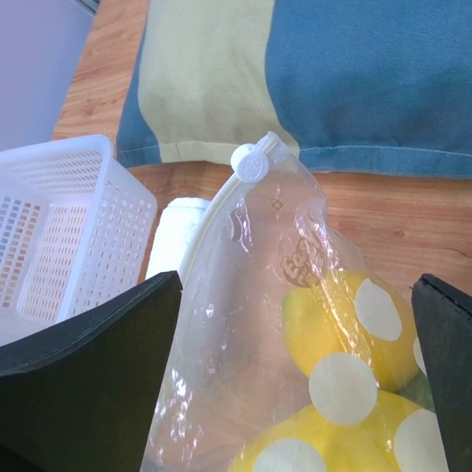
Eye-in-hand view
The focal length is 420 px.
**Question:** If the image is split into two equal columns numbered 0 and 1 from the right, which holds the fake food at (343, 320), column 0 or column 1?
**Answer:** column 0

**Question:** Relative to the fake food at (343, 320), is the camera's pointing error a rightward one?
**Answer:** no

